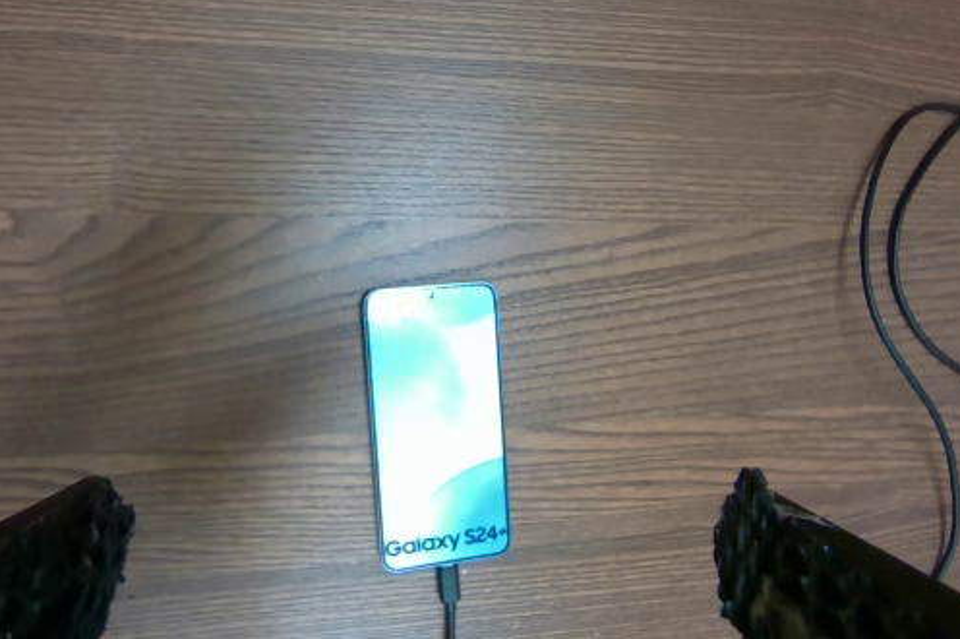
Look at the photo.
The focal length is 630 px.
the phone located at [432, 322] distance along gripper axis (inches):
9.2
